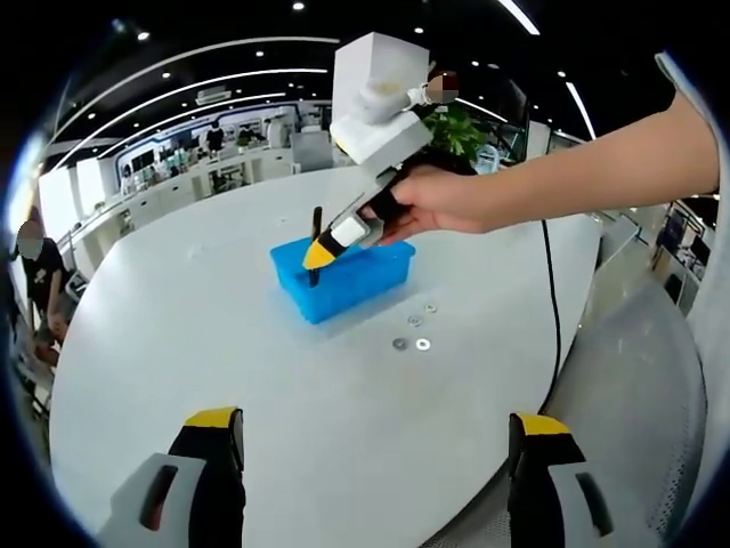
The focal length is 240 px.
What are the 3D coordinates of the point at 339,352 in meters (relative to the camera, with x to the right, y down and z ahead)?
(-0.041, 0.061, 0.249)

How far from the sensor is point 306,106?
13.943 ft

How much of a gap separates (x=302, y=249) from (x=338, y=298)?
0.11 meters

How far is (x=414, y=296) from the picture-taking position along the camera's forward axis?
327 millimetres

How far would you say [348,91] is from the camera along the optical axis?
7.405 ft

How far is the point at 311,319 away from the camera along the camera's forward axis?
26.9 cm

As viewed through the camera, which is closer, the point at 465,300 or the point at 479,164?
the point at 465,300

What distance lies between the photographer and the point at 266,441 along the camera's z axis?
0.544 feet

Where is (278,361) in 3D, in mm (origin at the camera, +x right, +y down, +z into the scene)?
(-105, 71, 234)

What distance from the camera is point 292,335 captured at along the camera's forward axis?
0.26 meters

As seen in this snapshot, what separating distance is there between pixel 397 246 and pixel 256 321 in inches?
8.72

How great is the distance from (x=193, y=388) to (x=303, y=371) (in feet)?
0.44

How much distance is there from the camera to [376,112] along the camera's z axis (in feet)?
0.45

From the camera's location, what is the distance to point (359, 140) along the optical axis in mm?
158

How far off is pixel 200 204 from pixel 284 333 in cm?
80.3

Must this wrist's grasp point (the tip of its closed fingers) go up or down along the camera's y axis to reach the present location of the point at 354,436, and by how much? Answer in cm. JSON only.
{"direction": "down", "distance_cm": 6.2}

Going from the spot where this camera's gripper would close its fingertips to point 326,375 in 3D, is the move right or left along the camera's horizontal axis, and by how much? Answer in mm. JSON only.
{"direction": "left", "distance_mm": 54}

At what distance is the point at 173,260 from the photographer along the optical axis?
0.38 m

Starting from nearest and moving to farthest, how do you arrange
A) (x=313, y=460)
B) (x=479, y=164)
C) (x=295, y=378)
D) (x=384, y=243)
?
1. (x=313, y=460)
2. (x=295, y=378)
3. (x=384, y=243)
4. (x=479, y=164)

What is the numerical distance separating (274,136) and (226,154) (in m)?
1.51

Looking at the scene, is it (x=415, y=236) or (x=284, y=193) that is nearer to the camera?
(x=415, y=236)

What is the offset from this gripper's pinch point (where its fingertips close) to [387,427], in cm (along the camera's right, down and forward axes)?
(0.5, 5.7, 7.2)

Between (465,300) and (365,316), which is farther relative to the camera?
(465,300)

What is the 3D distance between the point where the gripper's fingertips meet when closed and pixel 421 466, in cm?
9.8

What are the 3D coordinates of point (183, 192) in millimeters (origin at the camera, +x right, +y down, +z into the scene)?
(-1844, -970, 1567)

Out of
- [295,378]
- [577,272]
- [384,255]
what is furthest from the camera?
[577,272]

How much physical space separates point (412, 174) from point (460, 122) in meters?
0.62
